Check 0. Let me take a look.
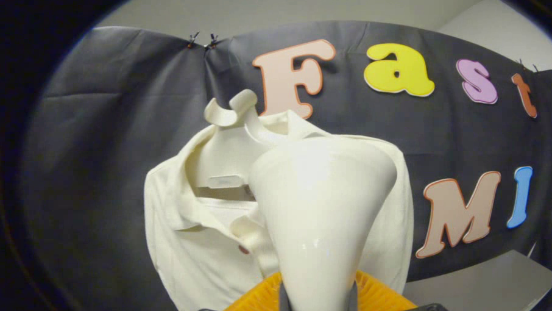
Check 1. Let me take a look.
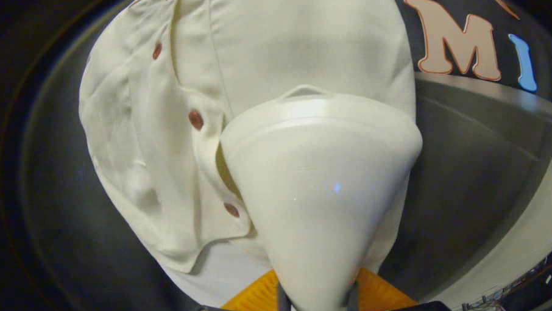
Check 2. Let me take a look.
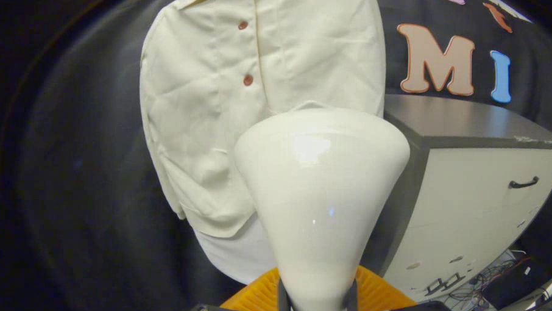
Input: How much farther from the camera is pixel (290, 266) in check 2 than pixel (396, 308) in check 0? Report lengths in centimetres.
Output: 3.9 cm.
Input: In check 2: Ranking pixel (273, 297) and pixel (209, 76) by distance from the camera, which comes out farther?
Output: Pixel (209, 76).
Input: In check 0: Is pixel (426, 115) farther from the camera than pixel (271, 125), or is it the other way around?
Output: Pixel (426, 115).
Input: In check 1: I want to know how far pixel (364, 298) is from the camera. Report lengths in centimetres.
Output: 6.6 cm.
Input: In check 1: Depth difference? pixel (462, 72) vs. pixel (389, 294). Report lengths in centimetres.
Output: 21.7 cm.
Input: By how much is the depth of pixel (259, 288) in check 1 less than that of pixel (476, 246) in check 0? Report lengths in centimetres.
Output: 24.2 cm.
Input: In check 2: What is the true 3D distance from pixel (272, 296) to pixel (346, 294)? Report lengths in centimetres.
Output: 4.4 cm.
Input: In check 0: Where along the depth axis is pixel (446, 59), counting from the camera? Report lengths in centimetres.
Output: 39.1 cm.
